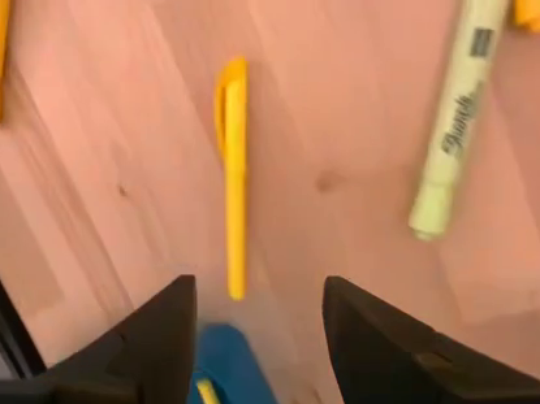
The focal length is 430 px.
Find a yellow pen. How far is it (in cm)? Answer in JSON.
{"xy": [233, 174], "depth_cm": 23.7}
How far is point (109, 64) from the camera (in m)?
0.246
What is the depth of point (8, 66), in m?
0.262
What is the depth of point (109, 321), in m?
0.292
